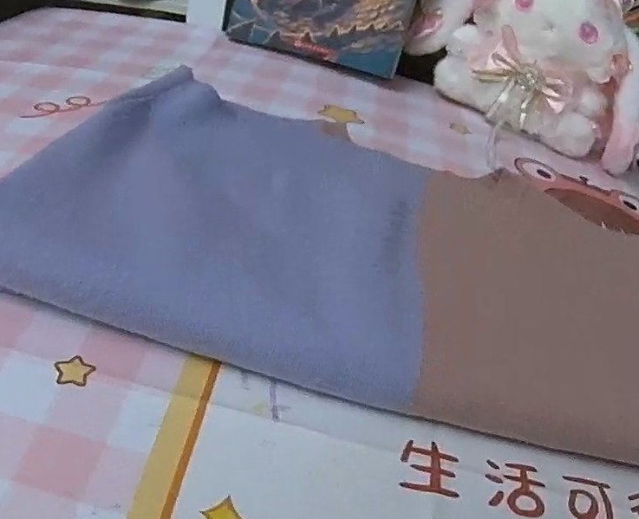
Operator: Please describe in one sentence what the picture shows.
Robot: A folded blue and brown piece of fabric lies on a pink and white checked mat decorated with stars and Chinese characters, with a white plush rabbit and a dark illustrated item behind it.
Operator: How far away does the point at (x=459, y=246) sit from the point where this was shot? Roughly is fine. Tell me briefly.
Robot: From the viewpoint of this photo, the point at (x=459, y=246) is 32 cm away.
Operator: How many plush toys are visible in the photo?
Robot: There is one plush toy.
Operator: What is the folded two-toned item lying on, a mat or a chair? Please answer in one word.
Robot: Mat
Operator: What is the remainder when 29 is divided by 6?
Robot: The remainder is 5
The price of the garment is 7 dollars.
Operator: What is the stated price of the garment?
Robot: 7 dollars
